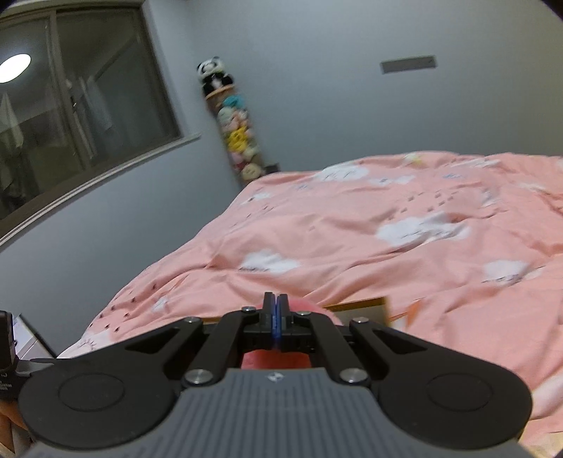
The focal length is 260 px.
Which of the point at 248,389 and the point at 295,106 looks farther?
the point at 295,106

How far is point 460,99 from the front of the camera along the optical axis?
54.04 inches

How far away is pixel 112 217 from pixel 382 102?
198.4 cm

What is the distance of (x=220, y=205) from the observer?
2172 mm

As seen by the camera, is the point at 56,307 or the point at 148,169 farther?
the point at 148,169

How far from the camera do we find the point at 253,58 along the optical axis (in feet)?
6.09

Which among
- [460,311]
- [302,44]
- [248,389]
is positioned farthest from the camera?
[302,44]

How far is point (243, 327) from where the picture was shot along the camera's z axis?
0.09 metres

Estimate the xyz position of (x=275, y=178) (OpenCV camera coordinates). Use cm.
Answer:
(-0.6, -27.6, 123.2)

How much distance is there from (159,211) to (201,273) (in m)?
1.20

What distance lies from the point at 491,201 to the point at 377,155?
144.4 centimetres

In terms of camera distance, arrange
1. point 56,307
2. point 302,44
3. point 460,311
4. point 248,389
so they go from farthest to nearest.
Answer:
point 302,44, point 56,307, point 460,311, point 248,389

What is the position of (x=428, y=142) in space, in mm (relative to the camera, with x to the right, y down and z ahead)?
(1136, -709, 1661)

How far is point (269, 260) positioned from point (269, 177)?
747 mm

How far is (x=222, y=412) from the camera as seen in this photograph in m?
0.04

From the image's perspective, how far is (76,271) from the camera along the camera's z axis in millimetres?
1098

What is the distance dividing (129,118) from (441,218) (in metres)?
1.93

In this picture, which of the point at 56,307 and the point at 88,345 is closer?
the point at 88,345

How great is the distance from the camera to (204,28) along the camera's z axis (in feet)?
5.98

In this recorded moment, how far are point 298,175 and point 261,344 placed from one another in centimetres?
115.1

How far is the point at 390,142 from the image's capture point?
5.906 feet

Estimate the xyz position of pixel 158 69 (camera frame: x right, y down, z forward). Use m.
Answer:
(-0.964, -1.356, 1.666)

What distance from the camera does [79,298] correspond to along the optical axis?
1.09 metres
